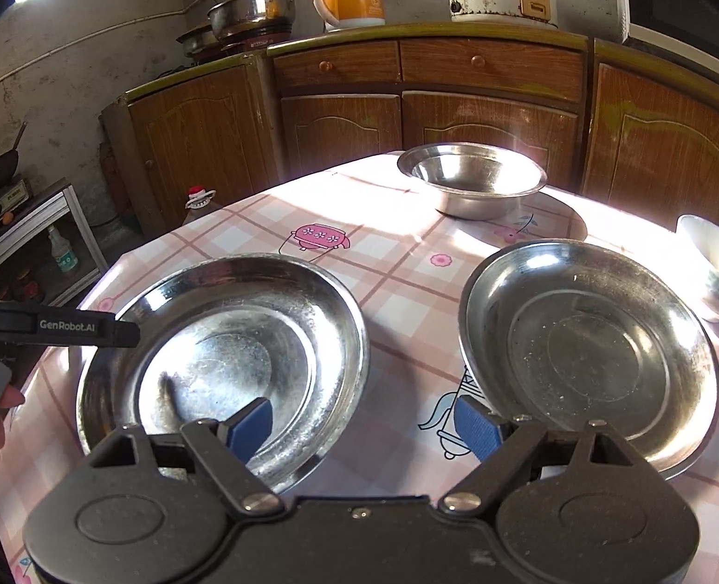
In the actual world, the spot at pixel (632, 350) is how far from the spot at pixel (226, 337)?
0.312 meters
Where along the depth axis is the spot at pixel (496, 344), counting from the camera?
0.218 meters
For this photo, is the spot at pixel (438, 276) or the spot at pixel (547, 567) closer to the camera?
the spot at pixel (547, 567)
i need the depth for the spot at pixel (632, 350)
0.199 meters
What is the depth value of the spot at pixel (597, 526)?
0.039 meters
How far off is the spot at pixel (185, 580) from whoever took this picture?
0.032 meters
